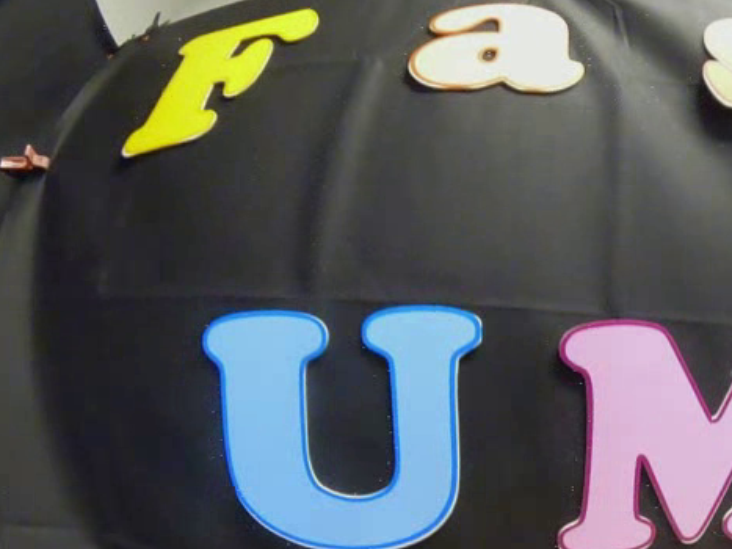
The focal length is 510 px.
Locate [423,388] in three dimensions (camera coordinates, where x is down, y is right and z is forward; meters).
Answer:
(0.133, 0.059, 0.516)

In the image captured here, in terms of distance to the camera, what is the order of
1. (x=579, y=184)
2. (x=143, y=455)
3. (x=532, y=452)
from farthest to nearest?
(x=143, y=455), (x=579, y=184), (x=532, y=452)

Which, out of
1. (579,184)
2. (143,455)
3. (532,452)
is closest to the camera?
(532,452)

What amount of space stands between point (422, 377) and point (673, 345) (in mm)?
274

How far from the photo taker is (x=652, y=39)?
59.9 centimetres

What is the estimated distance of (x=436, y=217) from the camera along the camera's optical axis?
0.576 meters

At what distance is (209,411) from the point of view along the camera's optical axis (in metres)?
0.573

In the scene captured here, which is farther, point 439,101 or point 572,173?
point 439,101

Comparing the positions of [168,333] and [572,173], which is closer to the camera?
[572,173]

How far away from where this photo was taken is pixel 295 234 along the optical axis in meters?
0.610

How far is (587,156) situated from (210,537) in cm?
71.0

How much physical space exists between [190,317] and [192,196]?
0.190 meters

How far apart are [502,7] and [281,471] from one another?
78.0cm

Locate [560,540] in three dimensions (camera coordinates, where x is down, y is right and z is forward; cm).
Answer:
(32.8, 19.5, 45.2)

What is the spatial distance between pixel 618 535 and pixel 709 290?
33.9cm

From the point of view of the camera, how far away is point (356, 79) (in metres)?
0.677

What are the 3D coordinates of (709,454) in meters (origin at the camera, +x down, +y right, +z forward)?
(0.215, 0.362, 0.421)

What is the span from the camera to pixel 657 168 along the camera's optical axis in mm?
532

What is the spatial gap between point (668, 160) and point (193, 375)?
2.101 feet

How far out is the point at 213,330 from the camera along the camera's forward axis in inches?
23.13

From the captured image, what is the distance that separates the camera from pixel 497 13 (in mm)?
675

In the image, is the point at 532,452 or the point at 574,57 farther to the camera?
the point at 574,57

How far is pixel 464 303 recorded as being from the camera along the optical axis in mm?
536
